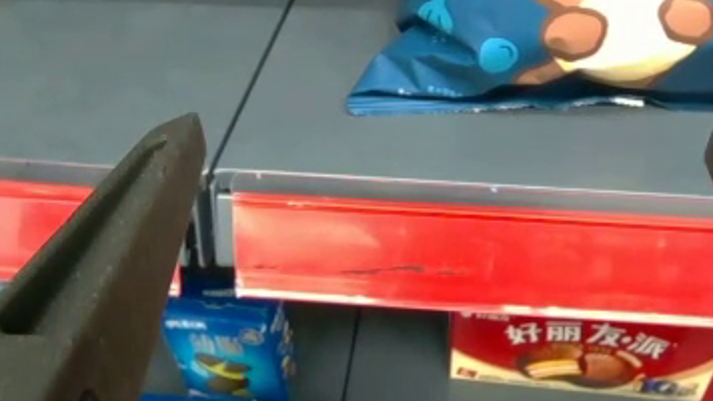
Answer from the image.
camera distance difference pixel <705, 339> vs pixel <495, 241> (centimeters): 33.1
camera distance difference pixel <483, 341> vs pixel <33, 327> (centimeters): 55.2
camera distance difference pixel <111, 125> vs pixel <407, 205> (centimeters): 3.8
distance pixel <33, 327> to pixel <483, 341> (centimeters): 58.8
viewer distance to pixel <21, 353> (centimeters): 7.5
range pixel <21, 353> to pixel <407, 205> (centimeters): 18.1
